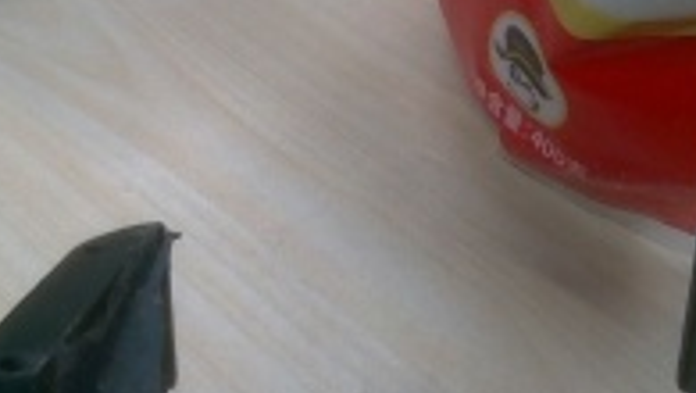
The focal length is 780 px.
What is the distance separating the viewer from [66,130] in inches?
7.39

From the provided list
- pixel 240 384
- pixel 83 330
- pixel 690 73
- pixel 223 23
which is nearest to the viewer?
pixel 83 330

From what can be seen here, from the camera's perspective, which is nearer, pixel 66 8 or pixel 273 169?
pixel 273 169

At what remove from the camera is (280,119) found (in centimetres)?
18.7

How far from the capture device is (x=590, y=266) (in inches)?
6.36

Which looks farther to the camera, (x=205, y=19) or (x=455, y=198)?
(x=205, y=19)

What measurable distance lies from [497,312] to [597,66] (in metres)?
0.054

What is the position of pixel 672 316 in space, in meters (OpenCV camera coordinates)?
(0.065, 0.024, 0.154)

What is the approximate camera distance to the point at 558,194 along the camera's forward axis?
172 millimetres

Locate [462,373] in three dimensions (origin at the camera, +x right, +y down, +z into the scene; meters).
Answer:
(0.022, 0.034, 0.149)

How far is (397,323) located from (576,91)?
0.187 ft

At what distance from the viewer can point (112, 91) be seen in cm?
19.5

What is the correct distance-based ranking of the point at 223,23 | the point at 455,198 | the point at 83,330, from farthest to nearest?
the point at 223,23, the point at 455,198, the point at 83,330

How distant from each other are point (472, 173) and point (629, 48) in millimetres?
59

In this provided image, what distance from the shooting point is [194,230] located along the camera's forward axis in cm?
17.0

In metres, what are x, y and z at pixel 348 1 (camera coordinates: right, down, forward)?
(0.000, -0.052, 0.211)

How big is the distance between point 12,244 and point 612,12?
0.130 metres

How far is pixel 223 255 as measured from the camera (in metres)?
0.166

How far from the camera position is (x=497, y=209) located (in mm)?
171

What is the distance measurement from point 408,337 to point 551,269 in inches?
1.33

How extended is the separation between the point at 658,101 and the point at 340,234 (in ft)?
0.233

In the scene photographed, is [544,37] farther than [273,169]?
No

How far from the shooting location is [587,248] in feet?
0.538
